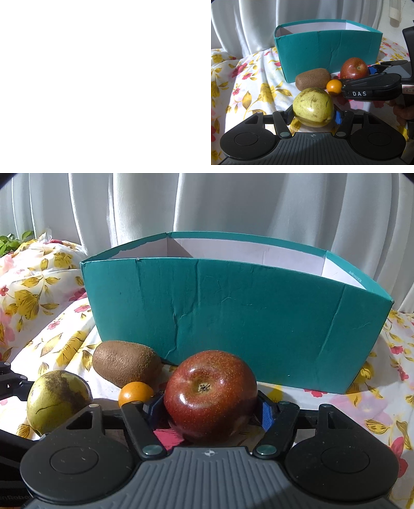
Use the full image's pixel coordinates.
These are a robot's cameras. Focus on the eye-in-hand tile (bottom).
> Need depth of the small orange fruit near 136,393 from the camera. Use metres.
Roughly 0.127 m.
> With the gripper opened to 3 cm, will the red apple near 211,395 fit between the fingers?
No
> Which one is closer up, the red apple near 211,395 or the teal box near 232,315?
the red apple
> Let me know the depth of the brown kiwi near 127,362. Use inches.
It's 6.0 in away.
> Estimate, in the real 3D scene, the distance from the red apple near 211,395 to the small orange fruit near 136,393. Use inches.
The distance is about 2.3 in.
